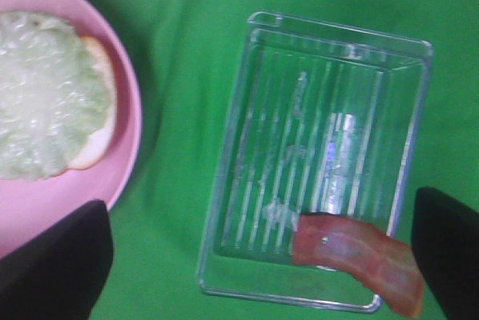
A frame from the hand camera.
L/R of the plate at (33, 206) w.r.t. gripper = left
the plate at (33, 206) offset from the jaw tips along pointing direction = 16.1 centimetres
